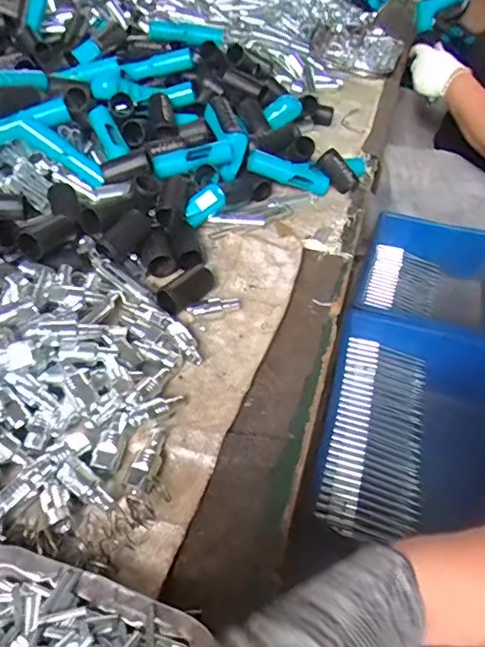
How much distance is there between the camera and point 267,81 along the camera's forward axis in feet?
2.818

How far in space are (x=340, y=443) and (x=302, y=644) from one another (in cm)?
50.1

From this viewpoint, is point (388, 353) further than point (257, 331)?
Yes

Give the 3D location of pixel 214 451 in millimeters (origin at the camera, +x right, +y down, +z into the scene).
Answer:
(-24, 109, 441)

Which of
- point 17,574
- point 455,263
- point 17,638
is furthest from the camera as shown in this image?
point 455,263

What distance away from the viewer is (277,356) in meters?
0.535

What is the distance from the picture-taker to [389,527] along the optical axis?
2.178 feet

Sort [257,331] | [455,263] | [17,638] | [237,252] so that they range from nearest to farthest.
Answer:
[17,638], [257,331], [237,252], [455,263]

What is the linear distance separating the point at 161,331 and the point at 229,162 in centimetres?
28.5

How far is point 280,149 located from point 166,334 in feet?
1.314

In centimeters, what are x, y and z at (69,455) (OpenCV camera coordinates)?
(-13.9, 10.6, 41.4)

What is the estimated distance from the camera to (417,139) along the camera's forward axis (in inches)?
52.84

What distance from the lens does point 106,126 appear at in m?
0.683

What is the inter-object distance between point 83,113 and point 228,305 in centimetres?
35.4

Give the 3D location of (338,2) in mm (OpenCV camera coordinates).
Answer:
(244, -818, 1311)

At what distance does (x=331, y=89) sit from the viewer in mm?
1028

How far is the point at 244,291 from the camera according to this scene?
1.966ft

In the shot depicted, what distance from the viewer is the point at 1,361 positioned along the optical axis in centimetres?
43.1

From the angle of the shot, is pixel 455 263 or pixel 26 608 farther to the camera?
pixel 455 263

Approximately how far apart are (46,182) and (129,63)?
11.74 inches

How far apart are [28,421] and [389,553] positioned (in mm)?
300

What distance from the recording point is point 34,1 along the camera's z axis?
0.812 m

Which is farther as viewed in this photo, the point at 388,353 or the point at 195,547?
the point at 388,353
